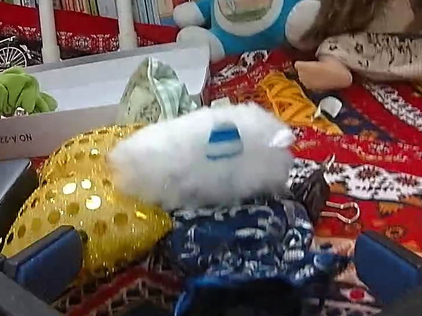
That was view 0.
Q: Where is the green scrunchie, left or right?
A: left
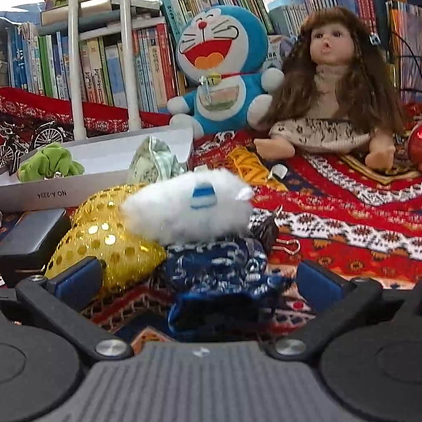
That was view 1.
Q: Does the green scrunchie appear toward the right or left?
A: left
